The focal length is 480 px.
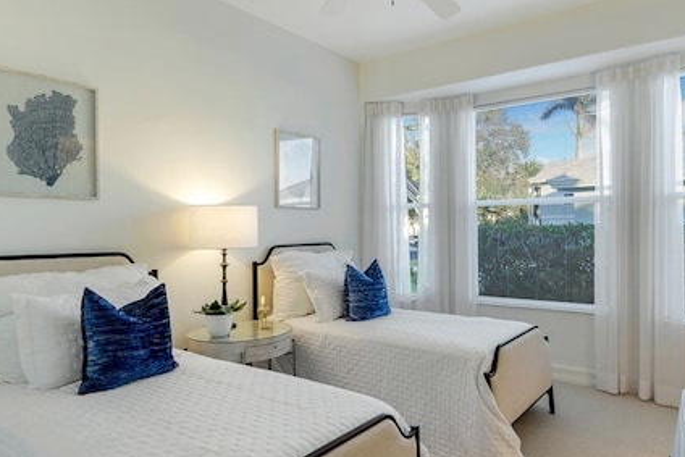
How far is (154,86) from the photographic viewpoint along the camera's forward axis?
3.10m

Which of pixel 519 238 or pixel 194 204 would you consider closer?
pixel 194 204

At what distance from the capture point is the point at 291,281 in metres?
3.55

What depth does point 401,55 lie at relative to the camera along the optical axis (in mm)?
4313

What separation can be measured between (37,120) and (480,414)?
268 centimetres

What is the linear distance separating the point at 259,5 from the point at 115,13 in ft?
3.16

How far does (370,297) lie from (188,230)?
1254 millimetres

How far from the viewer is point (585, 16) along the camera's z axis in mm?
3211

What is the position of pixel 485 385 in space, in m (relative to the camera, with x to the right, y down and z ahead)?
(0.75, 0.82, 2.41)

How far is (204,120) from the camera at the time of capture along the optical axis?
3355 mm

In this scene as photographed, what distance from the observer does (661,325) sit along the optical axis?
3.05m

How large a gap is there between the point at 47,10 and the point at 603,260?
3.77 metres

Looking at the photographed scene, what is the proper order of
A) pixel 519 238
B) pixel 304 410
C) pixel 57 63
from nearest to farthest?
pixel 304 410 → pixel 57 63 → pixel 519 238

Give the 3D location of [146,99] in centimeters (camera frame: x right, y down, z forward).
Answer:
(-114, -76, 305)

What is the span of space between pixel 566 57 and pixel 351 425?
301 centimetres

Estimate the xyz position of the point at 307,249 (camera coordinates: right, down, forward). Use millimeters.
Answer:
(-266, 178, 4045)

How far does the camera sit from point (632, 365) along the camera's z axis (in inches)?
128

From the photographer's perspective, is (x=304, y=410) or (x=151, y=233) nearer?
(x=304, y=410)

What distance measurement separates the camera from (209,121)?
3385mm

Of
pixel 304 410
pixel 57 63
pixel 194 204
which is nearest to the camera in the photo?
pixel 304 410

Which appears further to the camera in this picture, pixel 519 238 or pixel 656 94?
pixel 519 238

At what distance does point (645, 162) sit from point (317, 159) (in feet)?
8.43

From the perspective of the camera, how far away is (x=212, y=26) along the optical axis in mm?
3404
